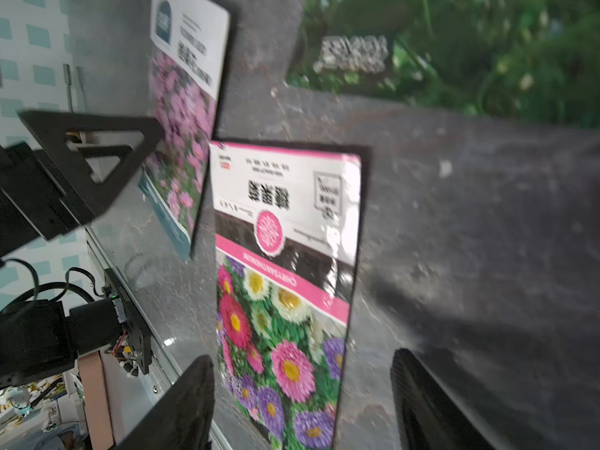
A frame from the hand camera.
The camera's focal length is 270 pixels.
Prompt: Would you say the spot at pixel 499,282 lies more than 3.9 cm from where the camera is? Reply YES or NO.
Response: YES.

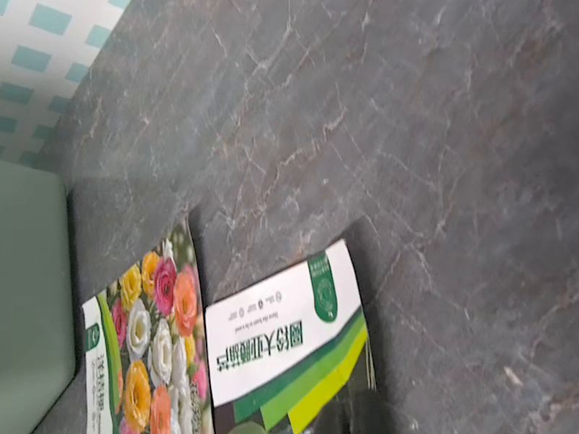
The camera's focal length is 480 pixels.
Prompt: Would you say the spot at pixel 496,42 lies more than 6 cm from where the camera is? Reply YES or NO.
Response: YES.

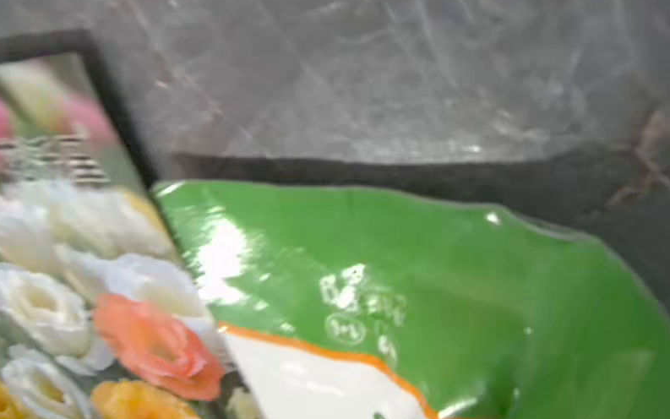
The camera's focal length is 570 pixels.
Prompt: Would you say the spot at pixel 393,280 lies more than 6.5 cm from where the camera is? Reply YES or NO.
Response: YES.

